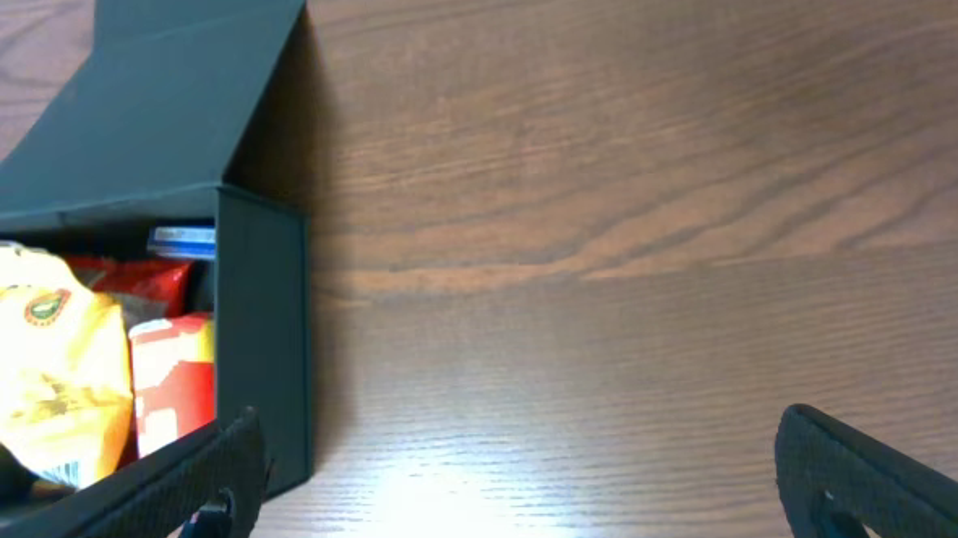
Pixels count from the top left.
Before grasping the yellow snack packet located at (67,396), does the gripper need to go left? yes
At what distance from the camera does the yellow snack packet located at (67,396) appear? Around 316 mm.
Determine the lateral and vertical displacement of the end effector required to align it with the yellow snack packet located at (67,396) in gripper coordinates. 272 mm left and 138 mm down.
